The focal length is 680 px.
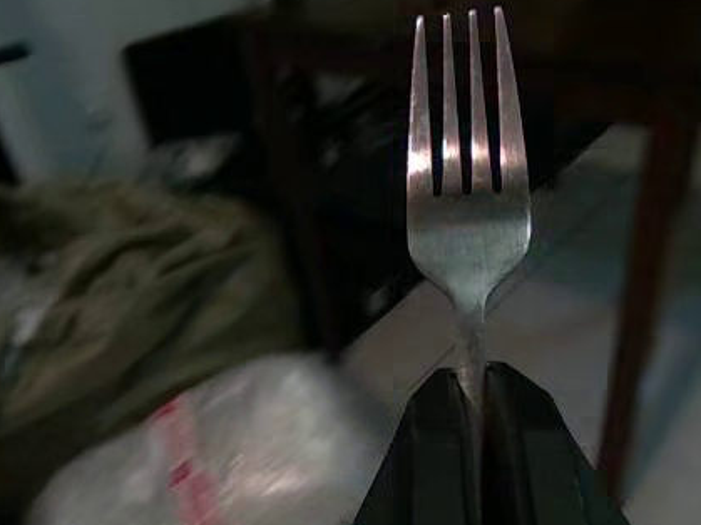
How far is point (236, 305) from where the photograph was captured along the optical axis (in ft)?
3.328

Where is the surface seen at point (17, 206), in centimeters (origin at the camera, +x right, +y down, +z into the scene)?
(-49.6, -8.2, 106.0)

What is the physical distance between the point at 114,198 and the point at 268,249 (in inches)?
11.62

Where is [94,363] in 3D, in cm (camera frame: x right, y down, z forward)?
(-32.2, 12.9, 87.8)

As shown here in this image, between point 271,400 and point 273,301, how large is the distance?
0.669 ft

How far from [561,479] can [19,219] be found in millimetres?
1129

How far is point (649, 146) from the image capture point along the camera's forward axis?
648mm

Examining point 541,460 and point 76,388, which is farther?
point 76,388

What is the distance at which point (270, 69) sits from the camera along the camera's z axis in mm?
1031

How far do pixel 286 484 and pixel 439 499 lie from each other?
2.671 ft

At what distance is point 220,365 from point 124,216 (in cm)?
31.5

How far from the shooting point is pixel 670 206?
2.222 ft

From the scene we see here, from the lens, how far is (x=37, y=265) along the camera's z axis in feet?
3.524

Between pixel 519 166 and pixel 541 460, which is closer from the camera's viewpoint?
pixel 541 460

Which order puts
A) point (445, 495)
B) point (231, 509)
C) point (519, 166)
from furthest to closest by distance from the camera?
point (231, 509) > point (519, 166) > point (445, 495)

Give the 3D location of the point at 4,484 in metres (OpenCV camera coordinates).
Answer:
(-0.467, 0.301, 0.937)

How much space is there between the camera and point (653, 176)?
655 mm

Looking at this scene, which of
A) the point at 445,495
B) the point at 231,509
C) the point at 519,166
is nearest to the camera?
the point at 445,495

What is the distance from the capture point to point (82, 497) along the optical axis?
2.857 ft

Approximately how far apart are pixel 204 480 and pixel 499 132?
0.818 meters

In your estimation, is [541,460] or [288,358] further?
[288,358]

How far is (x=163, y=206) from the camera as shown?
1122mm

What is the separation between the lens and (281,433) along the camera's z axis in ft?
2.859
